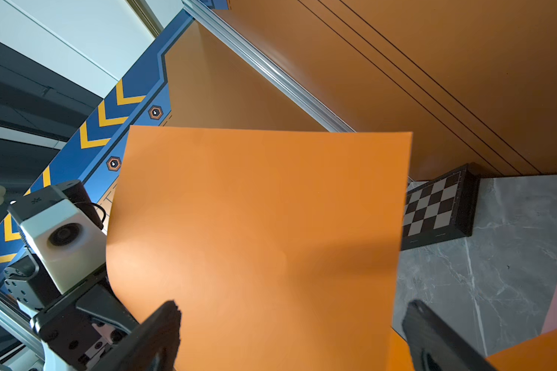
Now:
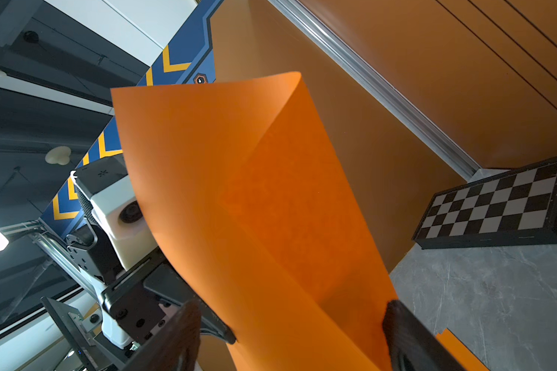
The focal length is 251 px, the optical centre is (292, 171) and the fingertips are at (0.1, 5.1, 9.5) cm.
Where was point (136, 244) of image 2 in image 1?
[70, 266]
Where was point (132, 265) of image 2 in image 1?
[68, 288]
